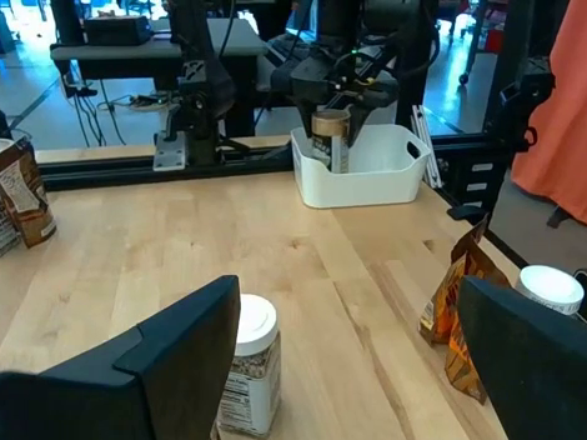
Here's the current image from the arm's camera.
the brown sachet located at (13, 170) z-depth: 46.5 cm.
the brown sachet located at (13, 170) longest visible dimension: 11.4 cm.
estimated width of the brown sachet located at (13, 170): 4.9 cm.
